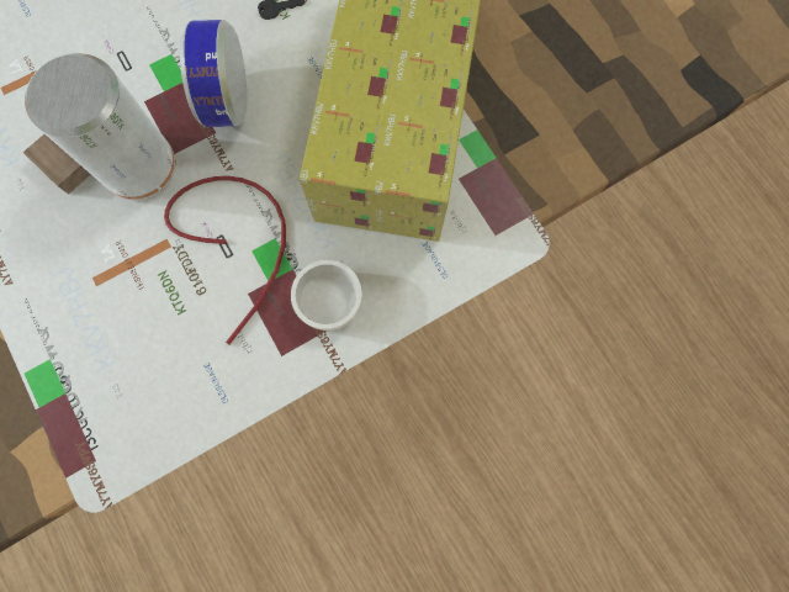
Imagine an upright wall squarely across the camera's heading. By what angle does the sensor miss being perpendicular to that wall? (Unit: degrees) 13 deg
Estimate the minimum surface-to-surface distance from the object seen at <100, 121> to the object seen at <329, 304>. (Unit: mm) 149 mm
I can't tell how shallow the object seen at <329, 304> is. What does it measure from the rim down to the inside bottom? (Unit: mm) 18 mm
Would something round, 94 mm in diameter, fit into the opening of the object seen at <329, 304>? no
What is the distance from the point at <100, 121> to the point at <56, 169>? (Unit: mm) 134 mm
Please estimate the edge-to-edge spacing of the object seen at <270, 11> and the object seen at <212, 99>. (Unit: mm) 56 mm
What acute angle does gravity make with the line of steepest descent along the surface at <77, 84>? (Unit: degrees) 90 deg
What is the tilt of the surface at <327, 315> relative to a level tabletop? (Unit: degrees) 0 deg
